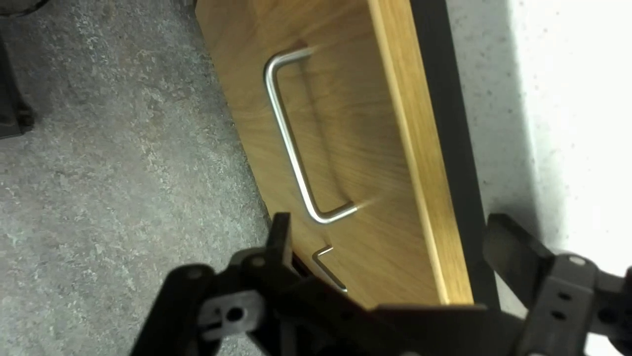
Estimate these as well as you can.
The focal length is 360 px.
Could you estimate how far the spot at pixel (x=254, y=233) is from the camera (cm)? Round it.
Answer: 94 cm
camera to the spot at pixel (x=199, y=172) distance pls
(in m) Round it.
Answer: 0.86 m
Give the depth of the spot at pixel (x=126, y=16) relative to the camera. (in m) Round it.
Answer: 0.76 m
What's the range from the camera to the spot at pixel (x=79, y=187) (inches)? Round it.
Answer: 31 in
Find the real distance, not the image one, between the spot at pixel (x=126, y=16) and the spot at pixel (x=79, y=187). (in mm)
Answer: 375 mm
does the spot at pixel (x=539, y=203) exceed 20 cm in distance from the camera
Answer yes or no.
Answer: no
